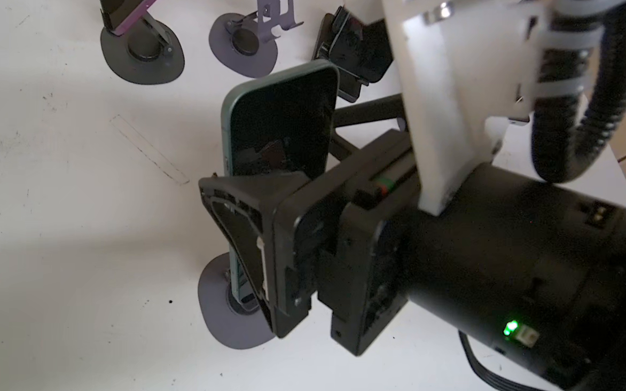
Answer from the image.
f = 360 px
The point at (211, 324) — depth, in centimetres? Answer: 28.6cm
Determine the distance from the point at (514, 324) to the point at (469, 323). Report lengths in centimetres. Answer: 1.4cm
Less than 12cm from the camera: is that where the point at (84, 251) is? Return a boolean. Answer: False
